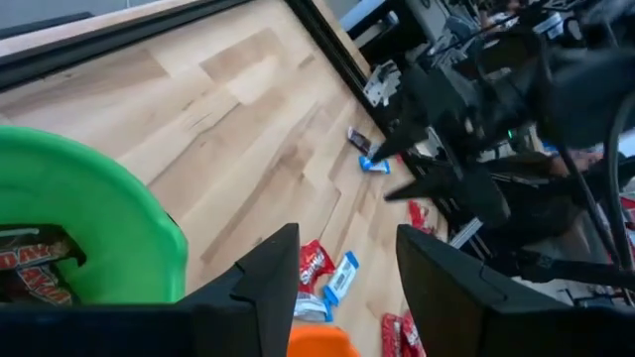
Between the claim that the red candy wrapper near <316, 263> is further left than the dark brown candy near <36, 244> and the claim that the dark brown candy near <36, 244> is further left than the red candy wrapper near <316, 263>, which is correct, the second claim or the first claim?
the second claim
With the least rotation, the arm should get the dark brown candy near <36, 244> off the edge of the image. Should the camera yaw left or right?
right
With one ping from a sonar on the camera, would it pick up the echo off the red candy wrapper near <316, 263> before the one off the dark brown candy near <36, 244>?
no
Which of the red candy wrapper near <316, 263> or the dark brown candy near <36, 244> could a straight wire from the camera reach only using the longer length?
the red candy wrapper
